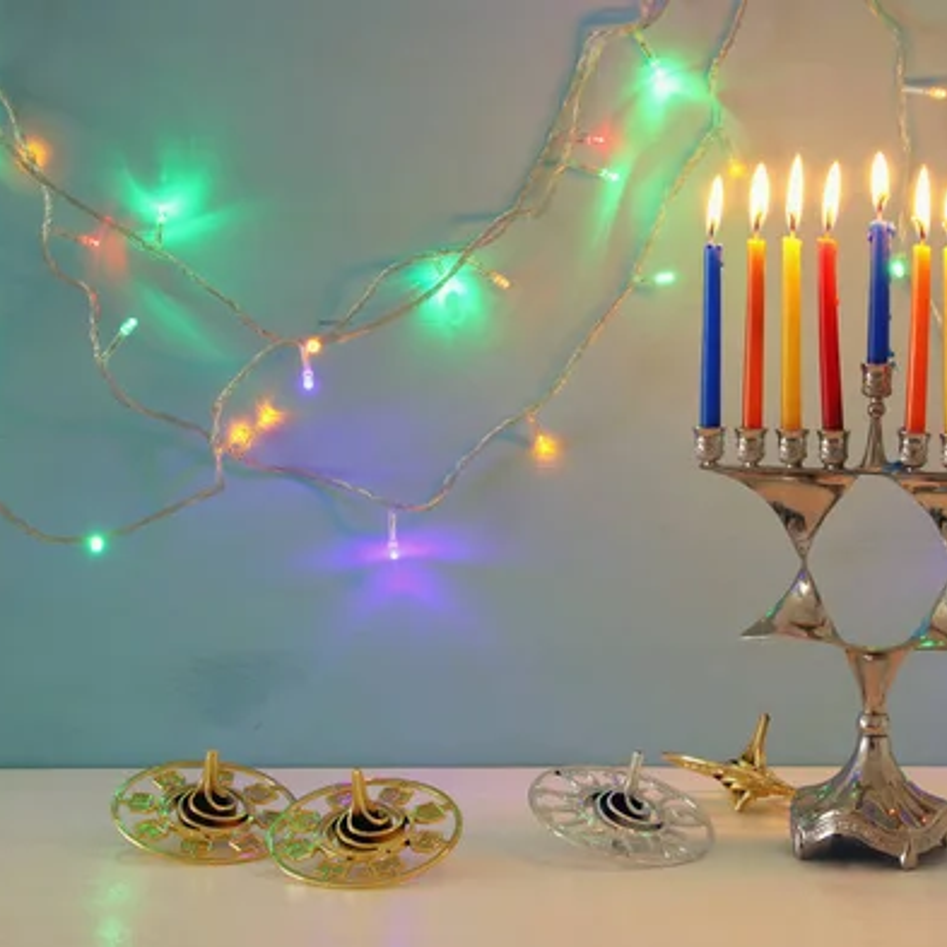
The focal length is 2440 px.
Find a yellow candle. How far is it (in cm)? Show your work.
Pixel: (791, 304)
Opposite edges: (789, 430), (798, 155)
Size in the image = √((798 - 789)² + (430 - 155)²) = 275 px
Physical size ≈ 12.5 cm
Distance = focal length × physical size / size in the image = 2440 × 12.5 / 275 = 110.9 cm
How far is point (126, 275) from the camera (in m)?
1.288
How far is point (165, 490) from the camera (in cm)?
129.3
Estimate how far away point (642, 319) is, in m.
1.298
